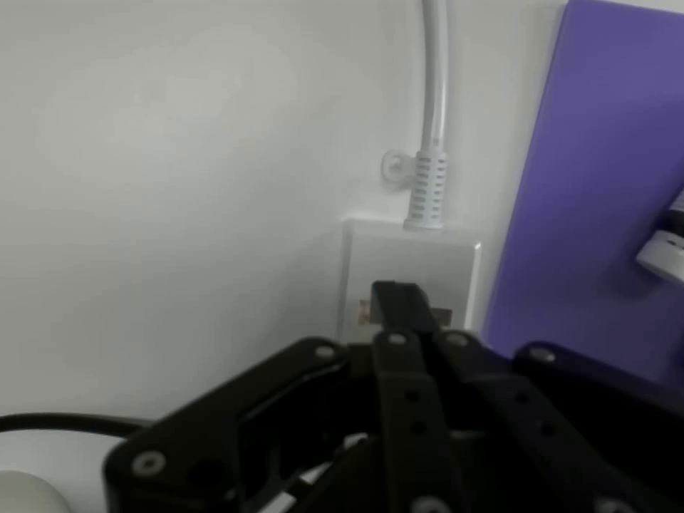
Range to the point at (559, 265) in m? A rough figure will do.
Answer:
It's 0.23 metres away.
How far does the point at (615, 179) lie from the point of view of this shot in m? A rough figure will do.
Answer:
0.22 metres, roughly.
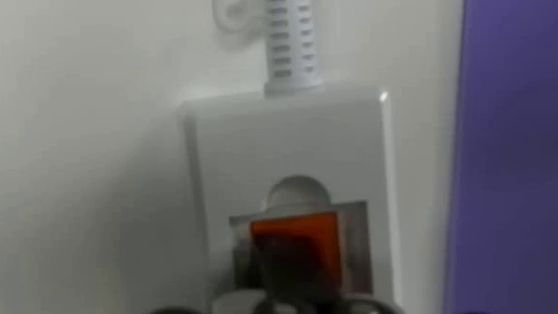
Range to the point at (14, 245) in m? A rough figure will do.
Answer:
It's 0.20 metres away.
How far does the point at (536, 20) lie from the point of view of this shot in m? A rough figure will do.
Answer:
0.21 metres, roughly.
